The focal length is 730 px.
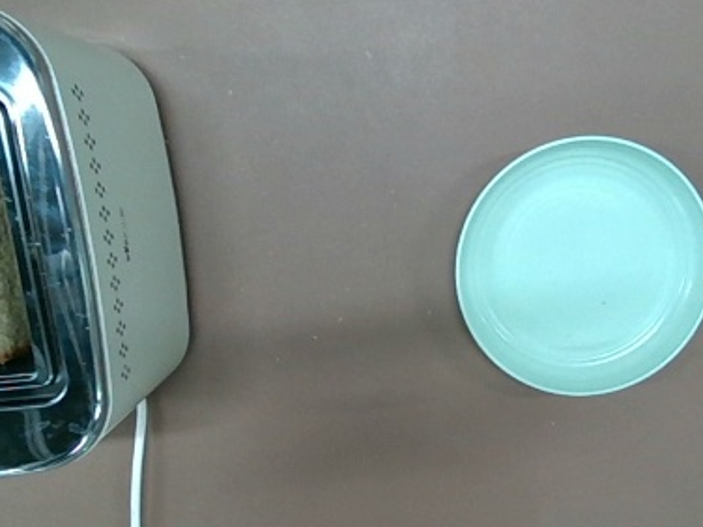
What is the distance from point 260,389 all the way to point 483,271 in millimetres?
200

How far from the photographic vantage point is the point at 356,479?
591mm

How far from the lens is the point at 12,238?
0.396 m

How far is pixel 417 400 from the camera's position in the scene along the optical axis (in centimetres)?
57.8

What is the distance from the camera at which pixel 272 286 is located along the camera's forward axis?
572 millimetres

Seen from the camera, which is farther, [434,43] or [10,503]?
[10,503]

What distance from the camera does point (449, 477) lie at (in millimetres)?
586

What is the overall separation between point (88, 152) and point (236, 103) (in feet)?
0.532

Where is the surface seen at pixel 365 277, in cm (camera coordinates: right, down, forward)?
(1.2, 1.1, 56.7)

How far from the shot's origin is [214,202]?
1.857 feet

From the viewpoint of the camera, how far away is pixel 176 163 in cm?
56.3

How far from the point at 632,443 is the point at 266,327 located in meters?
0.314

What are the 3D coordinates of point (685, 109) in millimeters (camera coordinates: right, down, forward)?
(254, -118, 530)

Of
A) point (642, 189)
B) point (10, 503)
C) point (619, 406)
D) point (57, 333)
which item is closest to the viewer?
point (57, 333)

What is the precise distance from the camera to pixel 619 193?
536mm

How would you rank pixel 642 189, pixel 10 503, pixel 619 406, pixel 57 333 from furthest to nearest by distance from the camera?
pixel 10 503 > pixel 619 406 > pixel 642 189 > pixel 57 333

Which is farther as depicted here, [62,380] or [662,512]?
[662,512]

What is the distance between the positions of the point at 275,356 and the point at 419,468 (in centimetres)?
14.9

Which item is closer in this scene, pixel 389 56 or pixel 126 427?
pixel 389 56

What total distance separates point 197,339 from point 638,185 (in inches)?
14.21

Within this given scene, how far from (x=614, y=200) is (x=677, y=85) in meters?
0.099

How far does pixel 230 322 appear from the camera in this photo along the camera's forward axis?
1.899 ft

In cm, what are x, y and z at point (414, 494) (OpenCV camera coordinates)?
(5.2, 19.1, 59.0)
